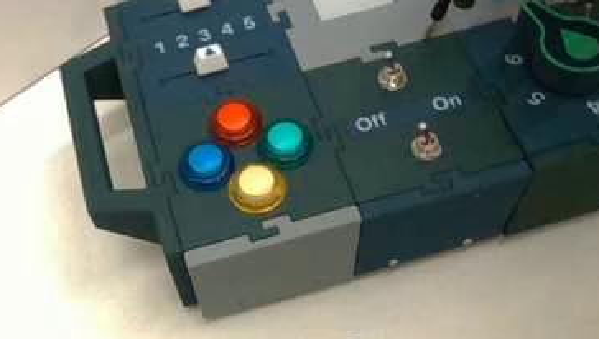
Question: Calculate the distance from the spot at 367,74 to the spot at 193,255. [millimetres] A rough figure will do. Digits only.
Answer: 159

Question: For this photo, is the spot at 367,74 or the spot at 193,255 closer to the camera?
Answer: spot at 193,255

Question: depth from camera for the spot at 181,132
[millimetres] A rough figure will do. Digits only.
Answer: 429

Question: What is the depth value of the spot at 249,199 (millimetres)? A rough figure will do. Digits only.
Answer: 395

